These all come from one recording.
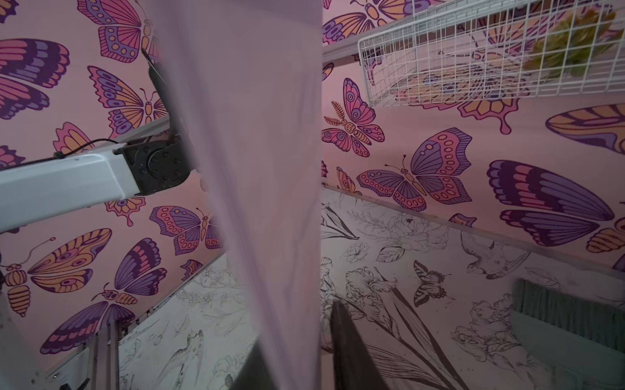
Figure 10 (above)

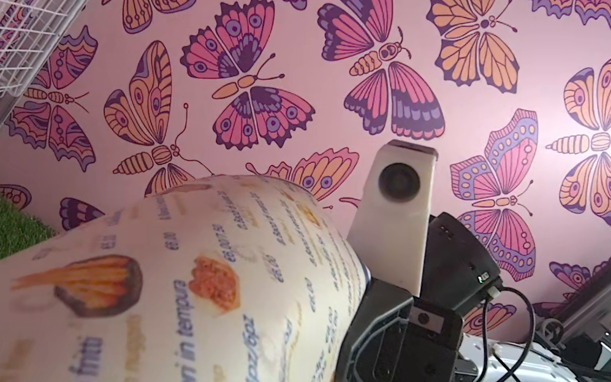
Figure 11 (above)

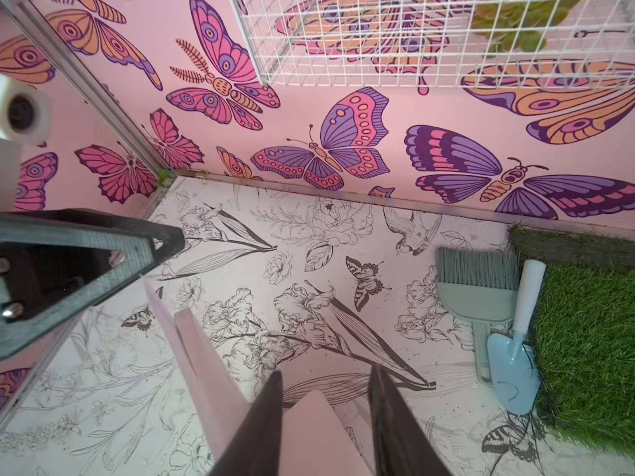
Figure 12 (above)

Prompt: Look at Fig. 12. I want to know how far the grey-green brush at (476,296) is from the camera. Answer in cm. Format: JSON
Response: {"result_cm": 41.0}

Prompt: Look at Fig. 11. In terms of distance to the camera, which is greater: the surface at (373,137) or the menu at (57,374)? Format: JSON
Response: {"result": "surface at (373,137)"}

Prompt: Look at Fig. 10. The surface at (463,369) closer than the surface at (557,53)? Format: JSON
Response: {"result": false}

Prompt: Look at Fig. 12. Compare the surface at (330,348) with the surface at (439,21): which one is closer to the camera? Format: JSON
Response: {"result": "surface at (439,21)"}

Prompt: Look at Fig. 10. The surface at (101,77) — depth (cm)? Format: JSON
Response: {"result_cm": 50.7}

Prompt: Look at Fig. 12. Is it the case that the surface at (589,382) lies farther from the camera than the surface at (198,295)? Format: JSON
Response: {"result": false}

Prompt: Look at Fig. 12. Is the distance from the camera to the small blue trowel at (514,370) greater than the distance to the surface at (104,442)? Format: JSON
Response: {"result": false}

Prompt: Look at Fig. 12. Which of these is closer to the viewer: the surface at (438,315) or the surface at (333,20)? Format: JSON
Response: {"result": "surface at (333,20)"}

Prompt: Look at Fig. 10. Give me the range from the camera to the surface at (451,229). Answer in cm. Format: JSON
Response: {"result_cm": 51.5}

